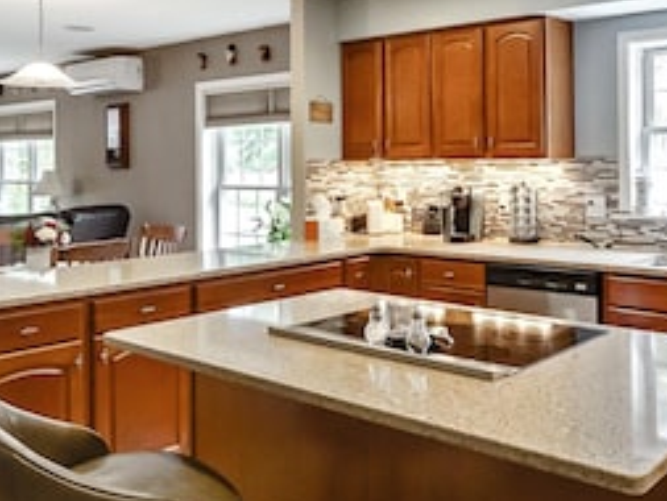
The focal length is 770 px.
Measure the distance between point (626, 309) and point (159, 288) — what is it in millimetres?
2012

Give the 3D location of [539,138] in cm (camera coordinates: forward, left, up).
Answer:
(396, -111, 60)

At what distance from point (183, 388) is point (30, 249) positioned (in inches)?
37.1

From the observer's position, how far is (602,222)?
408 cm

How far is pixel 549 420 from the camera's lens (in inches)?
55.3

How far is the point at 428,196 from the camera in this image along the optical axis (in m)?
4.91

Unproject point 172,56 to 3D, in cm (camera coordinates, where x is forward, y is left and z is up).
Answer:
(716, 142, 179)

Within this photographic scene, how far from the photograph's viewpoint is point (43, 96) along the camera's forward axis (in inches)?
356

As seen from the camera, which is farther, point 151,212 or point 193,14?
point 151,212

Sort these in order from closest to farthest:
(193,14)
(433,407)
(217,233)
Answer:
1. (433,407)
2. (193,14)
3. (217,233)

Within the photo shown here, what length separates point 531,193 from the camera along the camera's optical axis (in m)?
4.33

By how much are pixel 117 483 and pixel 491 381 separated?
0.84 metres

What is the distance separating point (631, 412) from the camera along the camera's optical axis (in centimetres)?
142

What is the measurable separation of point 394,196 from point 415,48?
39.1 inches

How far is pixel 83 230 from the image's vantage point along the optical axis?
287 inches

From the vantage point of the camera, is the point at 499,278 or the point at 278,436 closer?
the point at 278,436

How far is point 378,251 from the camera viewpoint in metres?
4.25

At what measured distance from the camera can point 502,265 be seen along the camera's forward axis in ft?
12.4

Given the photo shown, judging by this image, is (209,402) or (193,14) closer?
(209,402)

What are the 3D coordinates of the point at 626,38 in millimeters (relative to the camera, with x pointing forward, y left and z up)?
(3875, -1584, 1144)

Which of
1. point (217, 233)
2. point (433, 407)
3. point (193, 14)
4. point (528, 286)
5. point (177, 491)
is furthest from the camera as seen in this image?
point (217, 233)

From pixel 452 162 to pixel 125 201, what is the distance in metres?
4.21

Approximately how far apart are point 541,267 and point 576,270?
0.18m
